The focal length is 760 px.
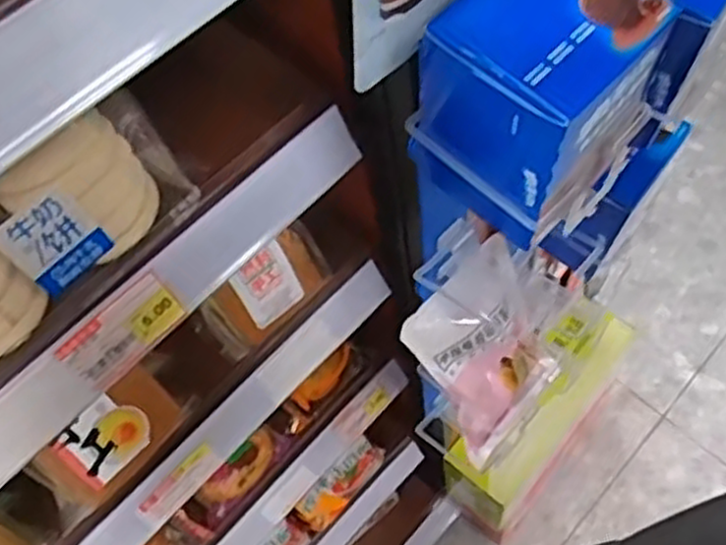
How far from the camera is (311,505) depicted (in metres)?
0.992

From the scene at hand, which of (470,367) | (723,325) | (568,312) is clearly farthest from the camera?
(723,325)

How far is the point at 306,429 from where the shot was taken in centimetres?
81.1

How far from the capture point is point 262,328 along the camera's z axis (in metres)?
0.601

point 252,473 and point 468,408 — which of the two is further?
point 252,473

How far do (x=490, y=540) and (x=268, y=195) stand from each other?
1087mm

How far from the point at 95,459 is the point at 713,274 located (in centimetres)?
149.5

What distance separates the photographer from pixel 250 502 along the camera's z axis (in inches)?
31.08

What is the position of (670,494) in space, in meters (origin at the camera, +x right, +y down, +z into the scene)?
(0.609, 0.440, 1.479)

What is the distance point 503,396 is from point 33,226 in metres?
0.445

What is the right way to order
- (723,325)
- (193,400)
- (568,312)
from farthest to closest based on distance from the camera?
(723,325)
(568,312)
(193,400)

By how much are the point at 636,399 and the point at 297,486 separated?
95.2cm

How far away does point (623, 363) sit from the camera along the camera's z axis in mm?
1565

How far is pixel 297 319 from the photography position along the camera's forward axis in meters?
0.630

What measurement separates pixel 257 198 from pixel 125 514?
25.9cm

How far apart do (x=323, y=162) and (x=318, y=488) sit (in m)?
0.610

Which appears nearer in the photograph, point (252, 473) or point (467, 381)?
point (467, 381)

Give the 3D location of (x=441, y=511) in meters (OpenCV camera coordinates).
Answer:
(0.143, 0.431, 1.387)

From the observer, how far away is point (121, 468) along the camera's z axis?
1.807ft

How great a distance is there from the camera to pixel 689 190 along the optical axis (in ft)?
5.777

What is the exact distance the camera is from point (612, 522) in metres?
1.431

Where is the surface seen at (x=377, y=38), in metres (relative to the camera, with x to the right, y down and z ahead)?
(0.007, -0.106, 0.343)

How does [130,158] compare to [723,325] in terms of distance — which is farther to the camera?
[723,325]
